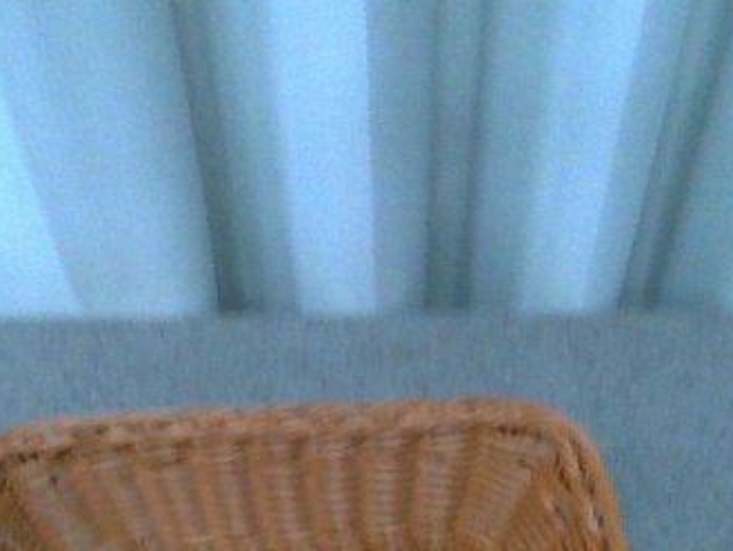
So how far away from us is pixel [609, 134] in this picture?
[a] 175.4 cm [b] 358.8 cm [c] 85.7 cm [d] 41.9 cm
[d] 41.9 cm
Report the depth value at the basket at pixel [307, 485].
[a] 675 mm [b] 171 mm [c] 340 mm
[c] 340 mm
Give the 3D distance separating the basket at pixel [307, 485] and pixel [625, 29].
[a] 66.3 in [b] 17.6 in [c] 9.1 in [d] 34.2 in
[c] 9.1 in
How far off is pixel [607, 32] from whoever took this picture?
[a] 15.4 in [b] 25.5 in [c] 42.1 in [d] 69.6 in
[a] 15.4 in
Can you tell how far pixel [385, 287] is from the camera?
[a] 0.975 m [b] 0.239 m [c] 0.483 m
[c] 0.483 m
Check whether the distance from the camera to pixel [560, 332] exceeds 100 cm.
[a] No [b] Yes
[a] No
